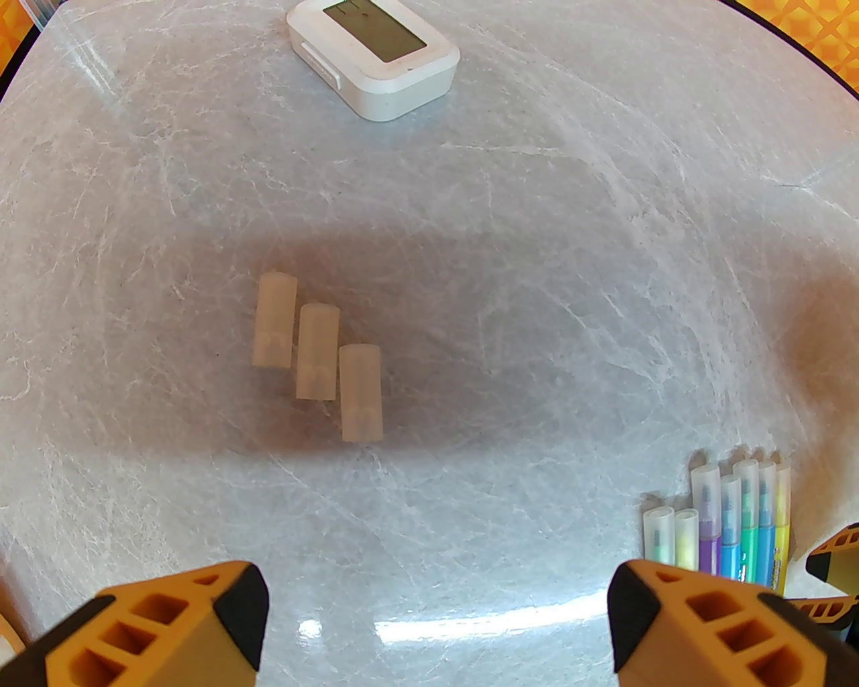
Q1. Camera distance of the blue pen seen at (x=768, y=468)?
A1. Approx. 18.1 cm

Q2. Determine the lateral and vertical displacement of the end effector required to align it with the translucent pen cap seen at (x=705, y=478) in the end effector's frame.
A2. Right 14.1 cm, down 4.8 cm

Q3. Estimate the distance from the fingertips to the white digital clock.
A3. Approx. 19.9 cm

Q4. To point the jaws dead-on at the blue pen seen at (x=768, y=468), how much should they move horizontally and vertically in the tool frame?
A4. Right 19.1 cm, down 5.1 cm

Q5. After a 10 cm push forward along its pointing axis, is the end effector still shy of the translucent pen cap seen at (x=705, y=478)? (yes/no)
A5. No

